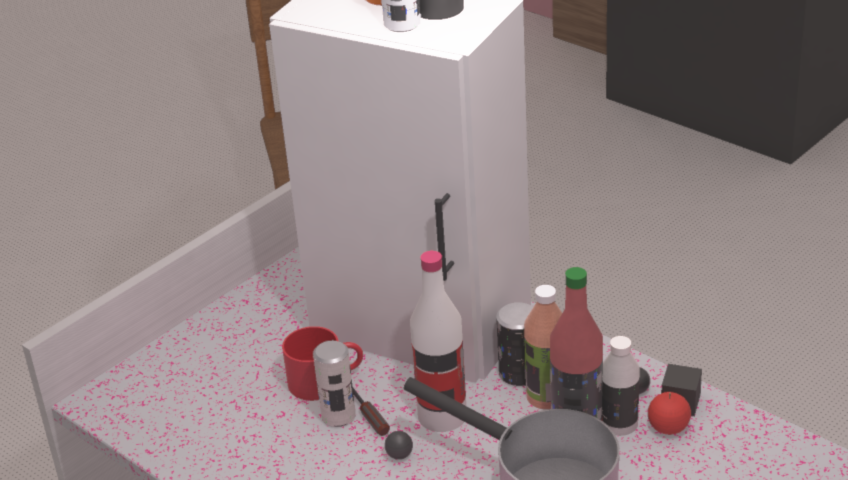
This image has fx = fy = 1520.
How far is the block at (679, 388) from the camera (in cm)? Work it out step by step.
Real size ≈ 5.8 cm
Opposite edges: (662, 384), (700, 393)
Size in pixels = √((700 - 662)² + (393 - 384)²) = 39 px
Distance = focal length · real size / size in pixels = 1520 · 5.8 / 39 = 226.1 cm
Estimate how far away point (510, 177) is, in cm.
231.8
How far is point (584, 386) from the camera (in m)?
2.190
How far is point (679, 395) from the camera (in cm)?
226.9
